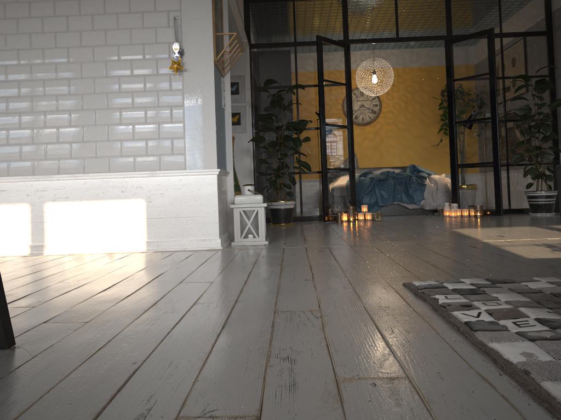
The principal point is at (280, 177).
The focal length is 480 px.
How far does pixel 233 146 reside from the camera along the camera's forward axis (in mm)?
6058

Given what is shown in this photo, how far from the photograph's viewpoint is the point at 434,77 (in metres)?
9.03

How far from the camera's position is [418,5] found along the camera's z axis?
21.0 feet

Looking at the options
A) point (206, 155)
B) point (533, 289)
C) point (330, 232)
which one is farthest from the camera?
point (330, 232)

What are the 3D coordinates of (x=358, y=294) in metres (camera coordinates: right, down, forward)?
(0.31, 0.46, 1.91)

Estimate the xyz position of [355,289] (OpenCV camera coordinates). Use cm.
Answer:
(31, 46, 201)

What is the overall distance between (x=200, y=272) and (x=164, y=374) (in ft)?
4.73

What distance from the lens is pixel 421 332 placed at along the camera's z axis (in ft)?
4.51

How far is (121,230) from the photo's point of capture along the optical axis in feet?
11.9

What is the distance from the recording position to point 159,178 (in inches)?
143

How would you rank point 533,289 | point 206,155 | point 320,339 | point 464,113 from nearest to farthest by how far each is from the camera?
point 320,339 < point 533,289 < point 206,155 < point 464,113

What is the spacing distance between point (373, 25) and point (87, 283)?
206 inches

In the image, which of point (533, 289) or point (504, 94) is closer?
point (533, 289)

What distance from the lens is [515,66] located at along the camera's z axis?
6.36 meters

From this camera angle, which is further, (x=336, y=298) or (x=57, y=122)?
(x=57, y=122)

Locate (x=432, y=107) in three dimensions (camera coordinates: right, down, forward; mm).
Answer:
(2828, -1295, 9018)

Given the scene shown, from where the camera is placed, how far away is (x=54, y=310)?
6.01 feet

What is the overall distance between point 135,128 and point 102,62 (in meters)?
0.56

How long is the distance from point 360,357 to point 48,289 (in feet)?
5.46

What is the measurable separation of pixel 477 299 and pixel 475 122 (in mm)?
4944

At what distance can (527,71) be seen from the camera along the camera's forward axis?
6.35 metres

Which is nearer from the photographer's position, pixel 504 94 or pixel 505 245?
pixel 505 245

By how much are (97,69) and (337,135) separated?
3285 mm
